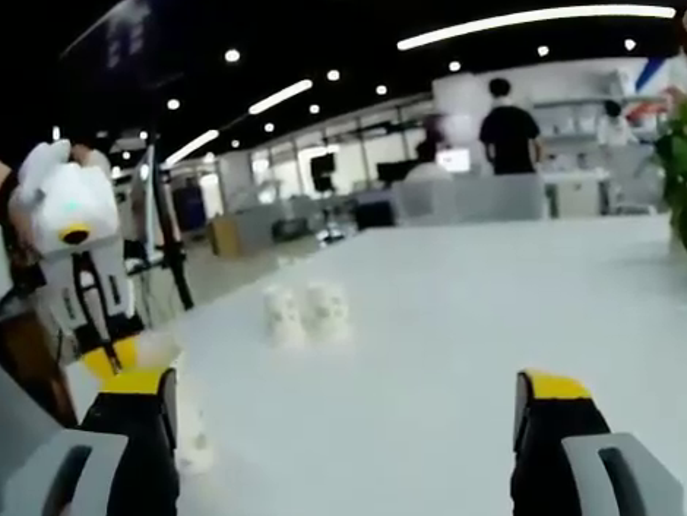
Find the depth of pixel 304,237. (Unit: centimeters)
I'd say 578.4 cm.
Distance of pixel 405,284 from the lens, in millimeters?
637 mm, roughly.
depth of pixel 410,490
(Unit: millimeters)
Estimated at 186 mm.
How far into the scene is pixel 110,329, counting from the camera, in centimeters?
I'd estimate 20.3 cm.
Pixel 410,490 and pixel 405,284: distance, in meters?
I get 0.475 m.
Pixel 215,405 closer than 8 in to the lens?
no
